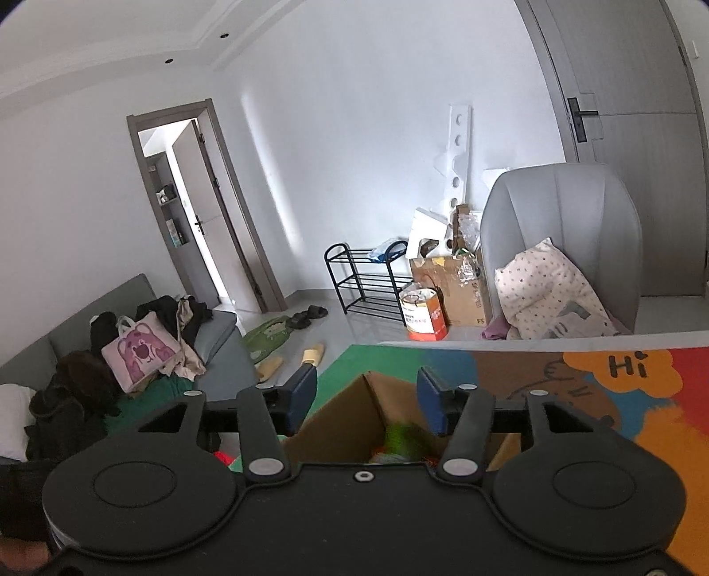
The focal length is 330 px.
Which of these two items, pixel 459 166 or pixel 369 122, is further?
pixel 369 122

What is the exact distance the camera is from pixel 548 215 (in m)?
0.827

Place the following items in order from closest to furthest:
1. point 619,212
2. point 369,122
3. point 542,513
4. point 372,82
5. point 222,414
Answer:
point 542,513
point 222,414
point 619,212
point 372,82
point 369,122

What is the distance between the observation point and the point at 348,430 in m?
0.292

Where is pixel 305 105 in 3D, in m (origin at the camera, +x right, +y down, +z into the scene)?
(-0.425, -1.351, 2.085)

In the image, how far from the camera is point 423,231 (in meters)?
1.753

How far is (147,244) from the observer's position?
1992 mm

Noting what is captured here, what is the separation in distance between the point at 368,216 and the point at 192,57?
2060 millimetres

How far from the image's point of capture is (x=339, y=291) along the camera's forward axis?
2642mm

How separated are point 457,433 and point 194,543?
0.060 m

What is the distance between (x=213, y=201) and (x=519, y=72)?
2.654 metres

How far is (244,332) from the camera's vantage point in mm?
2796

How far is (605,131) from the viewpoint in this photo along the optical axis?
3.877 feet

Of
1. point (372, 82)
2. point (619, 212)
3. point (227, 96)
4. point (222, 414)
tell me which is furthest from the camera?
point (227, 96)

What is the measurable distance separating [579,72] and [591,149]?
1.352 feet

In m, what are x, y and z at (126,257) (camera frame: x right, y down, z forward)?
(-1.660, -0.248, 1.858)

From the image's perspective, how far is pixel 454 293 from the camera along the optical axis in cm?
178.0

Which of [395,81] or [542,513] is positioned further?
[395,81]

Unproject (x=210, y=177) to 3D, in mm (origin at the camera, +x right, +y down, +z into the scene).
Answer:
(-1389, -1039, 2624)

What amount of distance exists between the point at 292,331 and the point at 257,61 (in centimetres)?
221.8

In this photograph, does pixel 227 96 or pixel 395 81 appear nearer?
pixel 395 81

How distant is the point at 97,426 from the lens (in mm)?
1090

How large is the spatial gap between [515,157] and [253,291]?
2472mm
